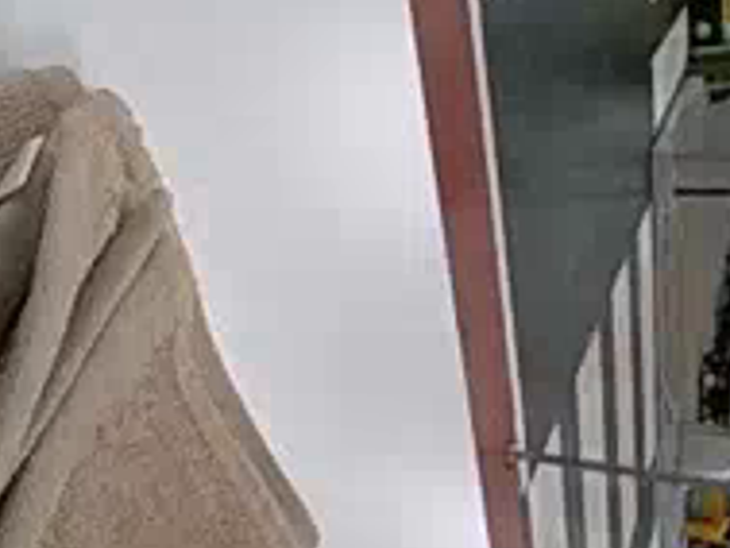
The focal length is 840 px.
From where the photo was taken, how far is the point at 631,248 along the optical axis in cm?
578.3

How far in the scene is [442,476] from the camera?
53.5 centimetres

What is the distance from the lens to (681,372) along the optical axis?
806.6 cm

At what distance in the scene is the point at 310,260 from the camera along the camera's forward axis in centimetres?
38.5

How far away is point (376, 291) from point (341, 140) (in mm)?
84

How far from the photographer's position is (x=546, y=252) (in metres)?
4.018

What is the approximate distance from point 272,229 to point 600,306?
16.113 ft

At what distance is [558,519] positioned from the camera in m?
4.329

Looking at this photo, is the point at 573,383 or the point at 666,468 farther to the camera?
the point at 666,468

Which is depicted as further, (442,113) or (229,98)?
(442,113)

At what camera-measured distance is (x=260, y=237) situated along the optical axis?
34.9 cm

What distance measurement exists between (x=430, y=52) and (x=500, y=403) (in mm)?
1497

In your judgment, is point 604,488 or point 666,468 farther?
point 666,468

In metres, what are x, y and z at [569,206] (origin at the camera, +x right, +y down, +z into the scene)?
(1.022, -0.338, 4.344)

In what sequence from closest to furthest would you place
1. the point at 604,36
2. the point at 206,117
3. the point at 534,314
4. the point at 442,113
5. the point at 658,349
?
the point at 206,117 → the point at 442,113 → the point at 534,314 → the point at 604,36 → the point at 658,349

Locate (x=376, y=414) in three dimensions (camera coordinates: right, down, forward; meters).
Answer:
(0.005, 0.076, 0.451)

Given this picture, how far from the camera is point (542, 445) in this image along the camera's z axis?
4.096 meters

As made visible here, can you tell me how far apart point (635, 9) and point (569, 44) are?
1.752m

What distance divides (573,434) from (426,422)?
431.8 centimetres

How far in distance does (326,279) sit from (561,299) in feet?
13.300

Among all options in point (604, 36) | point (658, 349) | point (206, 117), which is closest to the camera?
point (206, 117)

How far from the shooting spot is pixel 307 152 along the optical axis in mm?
378

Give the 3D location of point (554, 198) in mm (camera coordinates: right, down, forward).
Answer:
(894, -357, 4108)
